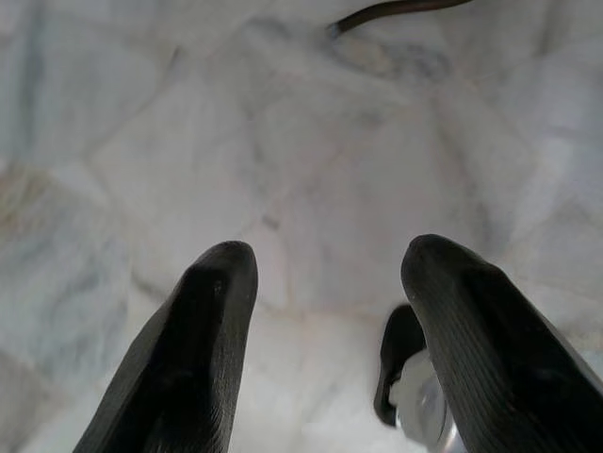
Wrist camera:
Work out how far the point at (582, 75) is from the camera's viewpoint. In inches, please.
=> 30.4 inches.
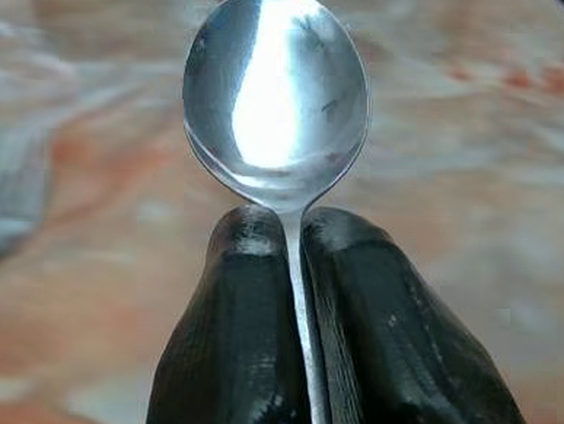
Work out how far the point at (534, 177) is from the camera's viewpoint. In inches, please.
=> 8.3 inches.
